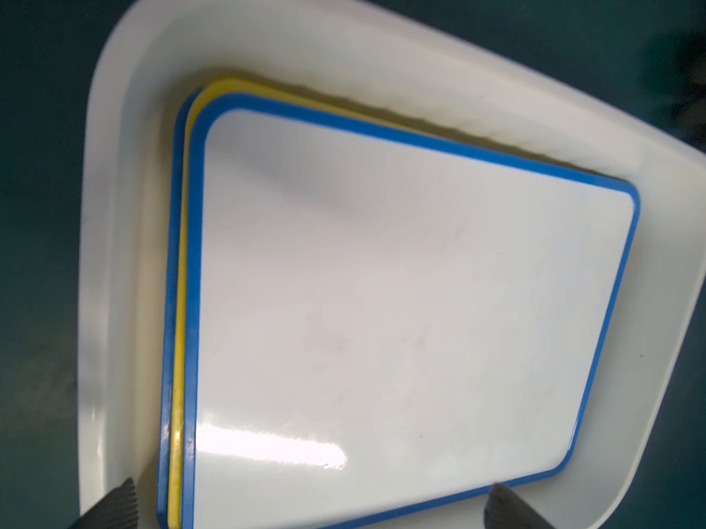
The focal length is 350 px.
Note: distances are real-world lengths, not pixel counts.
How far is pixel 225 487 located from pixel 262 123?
0.163 metres

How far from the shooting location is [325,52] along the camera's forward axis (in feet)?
0.466

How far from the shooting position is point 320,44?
0.138m

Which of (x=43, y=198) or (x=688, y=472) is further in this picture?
(x=688, y=472)

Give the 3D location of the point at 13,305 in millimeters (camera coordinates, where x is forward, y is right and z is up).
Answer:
(138, -151, -17)

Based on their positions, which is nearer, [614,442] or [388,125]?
[388,125]

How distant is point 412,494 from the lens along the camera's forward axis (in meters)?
0.227

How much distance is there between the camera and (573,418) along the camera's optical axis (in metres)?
0.291

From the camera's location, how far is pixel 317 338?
17.5cm

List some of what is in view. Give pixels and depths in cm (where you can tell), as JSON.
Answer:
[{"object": "whiteboard", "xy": [399, 305], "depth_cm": 19.5}, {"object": "yellow-edged board", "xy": [182, 333], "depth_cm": 14.6}, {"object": "storage box", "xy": [116, 224]}]

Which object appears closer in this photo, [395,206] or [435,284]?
[395,206]

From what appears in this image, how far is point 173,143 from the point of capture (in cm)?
14.1

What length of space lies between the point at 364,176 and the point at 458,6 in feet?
0.387

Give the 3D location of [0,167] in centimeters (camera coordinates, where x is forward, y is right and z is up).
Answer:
(12.6, -14.1, 3.6)

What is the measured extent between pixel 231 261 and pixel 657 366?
0.961 feet

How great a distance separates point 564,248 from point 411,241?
11.8 centimetres

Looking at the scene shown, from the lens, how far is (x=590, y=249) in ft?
0.847

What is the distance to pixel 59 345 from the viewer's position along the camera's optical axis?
14.9 cm
